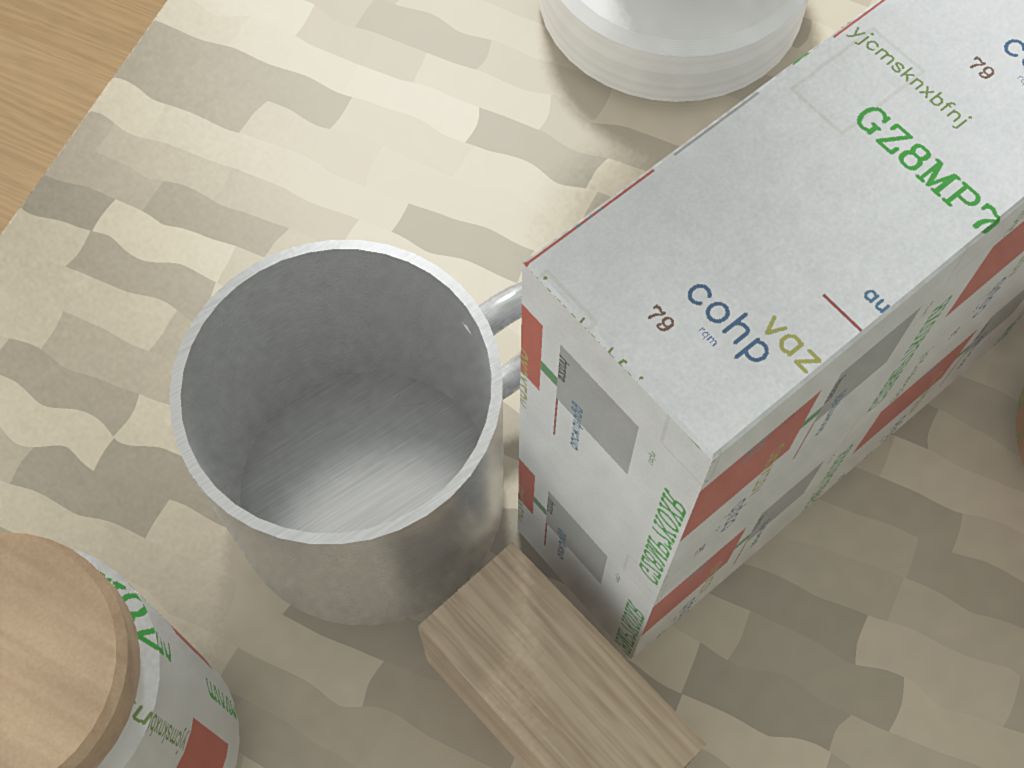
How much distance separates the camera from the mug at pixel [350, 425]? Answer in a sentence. Its depth is about 44.2 cm.
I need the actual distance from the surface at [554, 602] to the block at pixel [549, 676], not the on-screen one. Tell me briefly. Just about 2.1 cm.
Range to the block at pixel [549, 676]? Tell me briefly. Maybe 36.5 cm.
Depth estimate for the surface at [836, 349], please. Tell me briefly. 25.7 cm, roughly.
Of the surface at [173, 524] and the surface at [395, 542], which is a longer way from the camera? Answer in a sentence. The surface at [173, 524] is further away.
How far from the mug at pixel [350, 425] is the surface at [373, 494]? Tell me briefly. About 2.6 cm apart.
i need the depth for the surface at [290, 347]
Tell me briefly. 41.7 cm.
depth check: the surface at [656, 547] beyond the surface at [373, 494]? no
